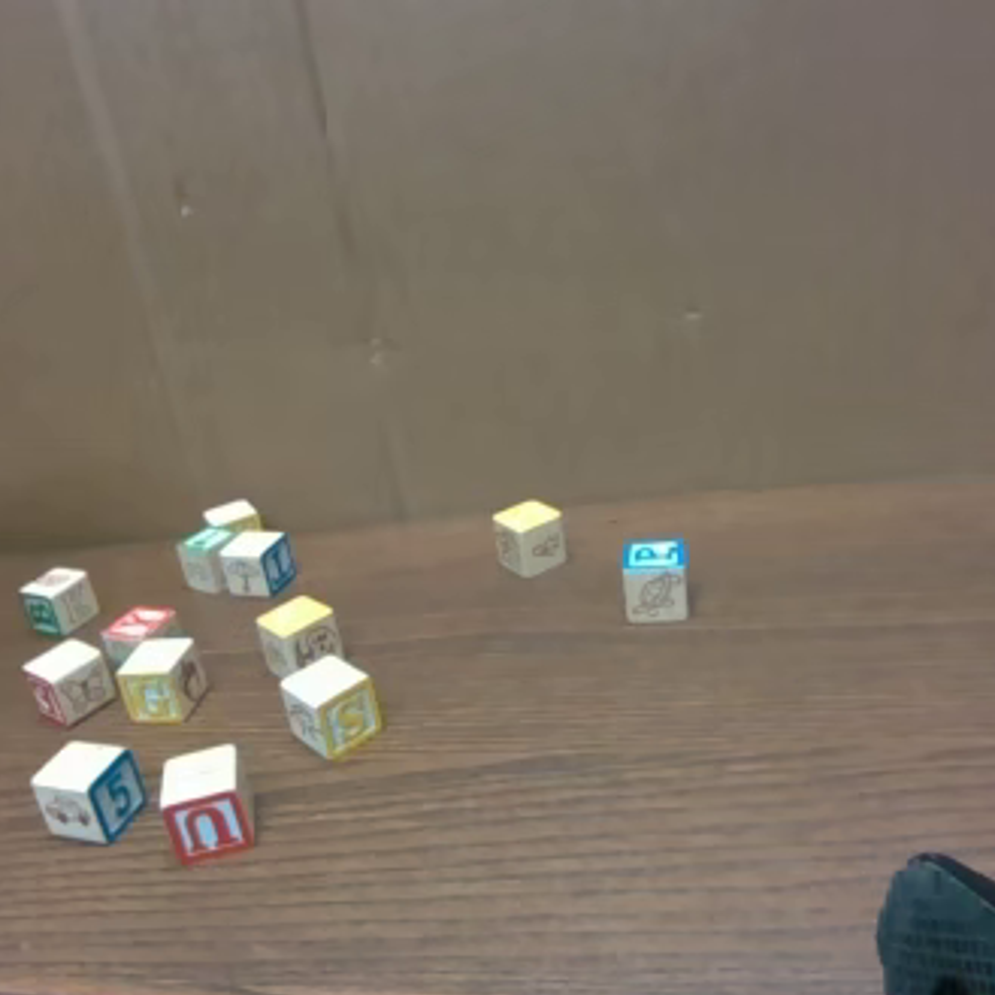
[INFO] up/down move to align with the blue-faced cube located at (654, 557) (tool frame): 13.5 cm down
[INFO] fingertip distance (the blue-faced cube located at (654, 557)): 40.3 cm
